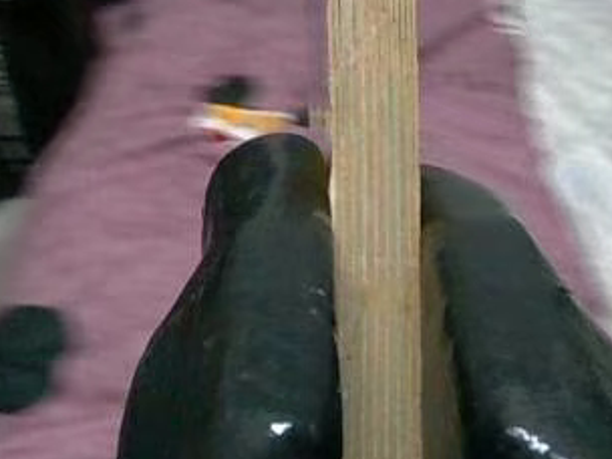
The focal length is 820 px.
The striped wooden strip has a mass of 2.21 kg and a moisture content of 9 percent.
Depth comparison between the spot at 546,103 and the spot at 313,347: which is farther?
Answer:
spot at 546,103
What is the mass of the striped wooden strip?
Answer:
The striped wooden strip has a mass of 2.21 kg.
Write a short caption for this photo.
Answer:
Wooden strip between black gripper fingers
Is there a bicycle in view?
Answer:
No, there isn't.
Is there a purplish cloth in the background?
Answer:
Yes, there is.
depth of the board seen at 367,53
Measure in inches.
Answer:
3.0
